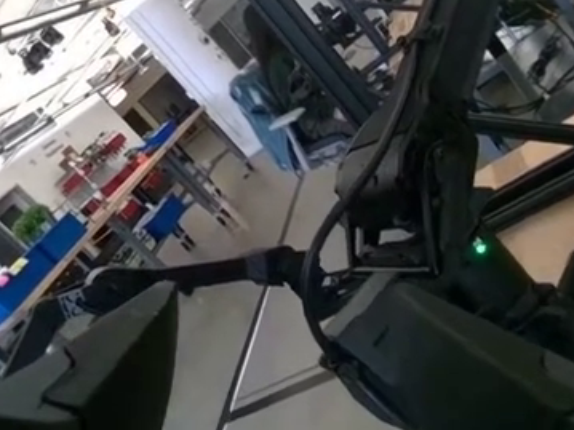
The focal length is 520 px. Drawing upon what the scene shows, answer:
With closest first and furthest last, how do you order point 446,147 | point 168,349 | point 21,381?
point 21,381, point 168,349, point 446,147

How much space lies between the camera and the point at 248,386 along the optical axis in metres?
2.620

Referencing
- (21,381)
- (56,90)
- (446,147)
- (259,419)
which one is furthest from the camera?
(56,90)

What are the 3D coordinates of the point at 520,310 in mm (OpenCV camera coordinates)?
(136, 56, 317)

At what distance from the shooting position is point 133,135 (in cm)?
513.1

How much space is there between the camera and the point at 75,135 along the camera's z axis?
4.912 meters

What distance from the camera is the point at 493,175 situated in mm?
838

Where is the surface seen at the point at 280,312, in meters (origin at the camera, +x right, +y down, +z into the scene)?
(-0.044, 0.563, 3.014)

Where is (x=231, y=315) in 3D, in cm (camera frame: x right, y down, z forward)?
(-38.5, 67.8, 348.5)

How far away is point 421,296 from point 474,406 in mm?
25

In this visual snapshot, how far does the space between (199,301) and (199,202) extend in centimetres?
130.1

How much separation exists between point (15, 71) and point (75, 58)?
573mm

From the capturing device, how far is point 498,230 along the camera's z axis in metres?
0.717

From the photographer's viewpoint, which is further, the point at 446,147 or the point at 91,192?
the point at 91,192

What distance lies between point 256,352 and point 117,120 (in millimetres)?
3218

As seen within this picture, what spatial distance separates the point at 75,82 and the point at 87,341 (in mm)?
5443

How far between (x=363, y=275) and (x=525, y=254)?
38.8 centimetres

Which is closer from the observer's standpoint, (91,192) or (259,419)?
(259,419)

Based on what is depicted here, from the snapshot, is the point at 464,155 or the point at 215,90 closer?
the point at 464,155

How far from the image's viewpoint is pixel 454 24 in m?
0.340

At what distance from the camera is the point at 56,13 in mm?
3912

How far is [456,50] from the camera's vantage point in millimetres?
338

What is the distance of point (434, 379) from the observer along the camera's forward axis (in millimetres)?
88
